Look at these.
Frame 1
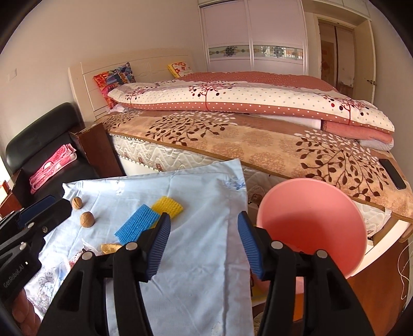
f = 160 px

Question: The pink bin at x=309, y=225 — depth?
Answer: around 12.5in

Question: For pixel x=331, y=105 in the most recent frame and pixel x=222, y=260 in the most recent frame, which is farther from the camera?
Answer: pixel x=331, y=105 in the most recent frame

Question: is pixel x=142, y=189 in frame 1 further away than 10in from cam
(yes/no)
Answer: yes

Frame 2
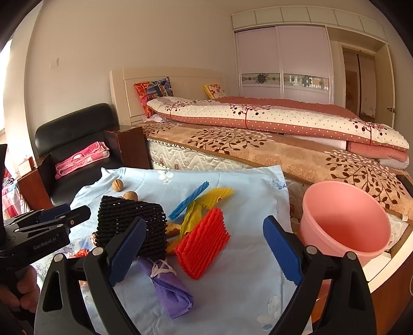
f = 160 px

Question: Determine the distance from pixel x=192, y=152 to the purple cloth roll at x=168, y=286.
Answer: around 25.7in

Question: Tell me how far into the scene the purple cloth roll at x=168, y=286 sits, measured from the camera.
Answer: around 5.8in

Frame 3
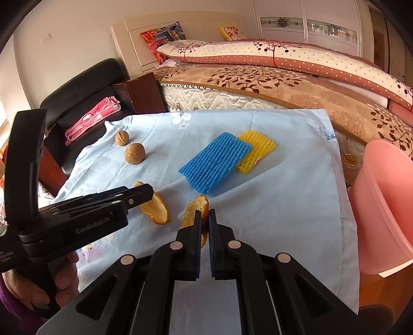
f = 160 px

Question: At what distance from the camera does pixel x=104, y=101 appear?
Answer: around 35.6in

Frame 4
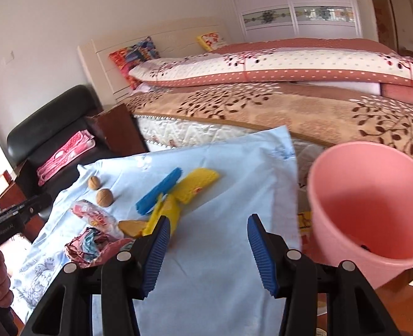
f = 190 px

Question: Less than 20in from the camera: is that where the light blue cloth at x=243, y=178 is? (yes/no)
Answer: yes

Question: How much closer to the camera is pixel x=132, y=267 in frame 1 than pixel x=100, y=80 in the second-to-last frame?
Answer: 32.3in

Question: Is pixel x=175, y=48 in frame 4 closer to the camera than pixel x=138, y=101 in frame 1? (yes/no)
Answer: no

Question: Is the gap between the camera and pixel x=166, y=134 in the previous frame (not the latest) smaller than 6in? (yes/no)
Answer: no

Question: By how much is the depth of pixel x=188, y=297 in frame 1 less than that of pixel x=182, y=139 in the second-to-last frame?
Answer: 4.2in

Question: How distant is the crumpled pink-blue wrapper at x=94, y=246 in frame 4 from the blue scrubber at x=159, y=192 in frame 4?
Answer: around 5.0in

